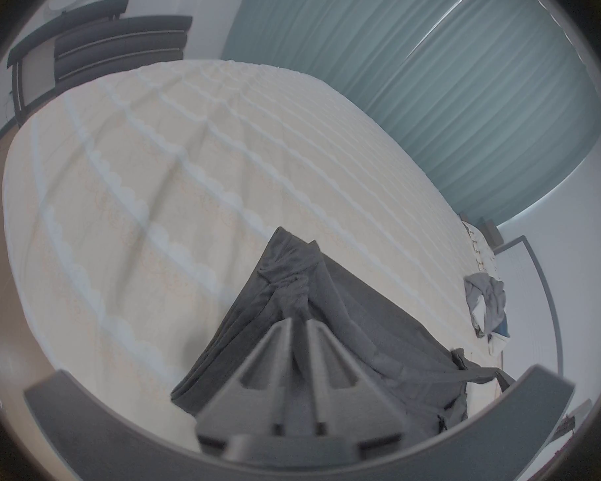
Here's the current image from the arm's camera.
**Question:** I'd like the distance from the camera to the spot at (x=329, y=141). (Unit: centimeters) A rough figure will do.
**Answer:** 36

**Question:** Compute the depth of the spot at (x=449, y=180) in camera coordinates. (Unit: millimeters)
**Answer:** 1143

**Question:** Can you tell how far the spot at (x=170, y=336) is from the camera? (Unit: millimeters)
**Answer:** 97

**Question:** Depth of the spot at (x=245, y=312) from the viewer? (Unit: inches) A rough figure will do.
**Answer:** 5

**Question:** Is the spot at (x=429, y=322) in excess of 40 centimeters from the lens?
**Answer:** no

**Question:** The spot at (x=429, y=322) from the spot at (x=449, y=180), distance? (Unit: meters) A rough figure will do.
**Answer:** 1.53

